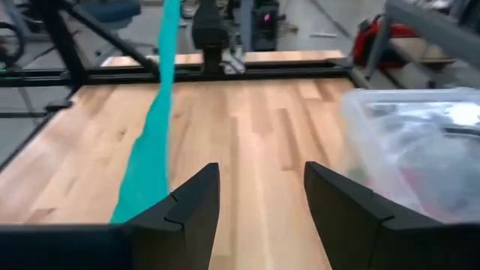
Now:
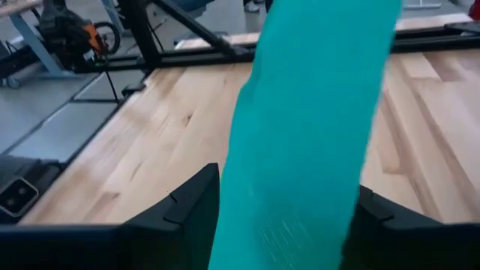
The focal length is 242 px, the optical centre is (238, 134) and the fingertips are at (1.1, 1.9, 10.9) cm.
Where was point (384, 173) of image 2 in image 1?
[280, 170]
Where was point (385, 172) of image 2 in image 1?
[282, 169]
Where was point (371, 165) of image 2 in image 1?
[272, 165]
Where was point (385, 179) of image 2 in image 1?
[281, 174]
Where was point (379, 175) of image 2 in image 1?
[277, 172]
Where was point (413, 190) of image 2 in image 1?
[300, 182]
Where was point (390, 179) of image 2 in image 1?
[285, 175]
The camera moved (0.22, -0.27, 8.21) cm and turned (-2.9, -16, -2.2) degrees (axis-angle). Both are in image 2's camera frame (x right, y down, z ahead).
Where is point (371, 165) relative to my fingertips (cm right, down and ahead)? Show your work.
In image 1: (272, 165)
Lens distortion: small, but there's too little parallax to triangulate reliably
Depth by eye: about 31.7 cm
Right of the camera: about 17.6 cm
Down from the camera: about 4.1 cm
From the fingertips = (right, down, depth) - fingertips = (17.6, 4.1, 31.7) - (1.1, 1.9, 10.9) = (16.5, 2.2, 20.8) cm
Between the fingers? no
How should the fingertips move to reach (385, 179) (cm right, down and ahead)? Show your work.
In image 1: (281, 174)
Lens distortion: small
Without the rotation = (281, 174) rotated by (2.9, 16, 2.2) degrees = (354, 168)
Shift in x = 354 - 385 = -31 px
Pixels from centre = 354 - 238 = 116 px
Depth = (focal length * move right - pixels from centre * move ahead) / shift = (242 * 0.22 - 116 * 8.21) / (-31) = (53.24 - 952.36) / (-31) = -899.12 / (-31) = 29.0 cm
Right of the camera: about 17.8 cm
Down from the camera: about 5.5 cm
From the fingertips = (right, down, depth) - fingertips = (17.8, 5.5, 29.0) - (1.1, 1.9, 10.9) = (16.7, 3.6, 18.1) cm
Between the fingers? no
